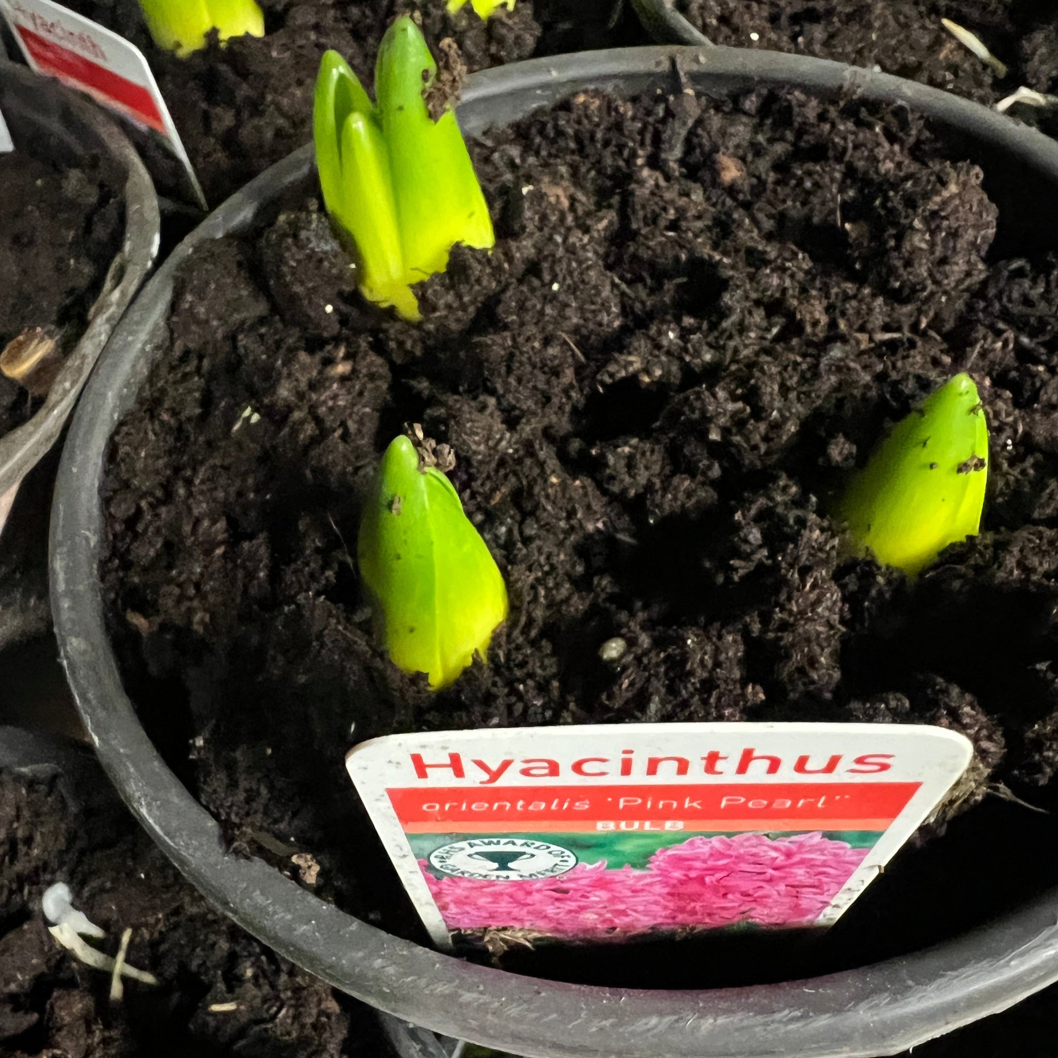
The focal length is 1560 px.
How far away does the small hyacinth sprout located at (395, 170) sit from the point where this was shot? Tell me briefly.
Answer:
Estimated at 7.3 in.
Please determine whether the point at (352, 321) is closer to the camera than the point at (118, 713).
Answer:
no
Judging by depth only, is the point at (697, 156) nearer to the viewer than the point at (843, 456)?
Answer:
no
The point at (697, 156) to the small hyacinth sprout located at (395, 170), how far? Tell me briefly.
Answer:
Roughly 1.9 in.
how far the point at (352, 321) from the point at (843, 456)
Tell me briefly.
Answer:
Best guess: 2.6 in.
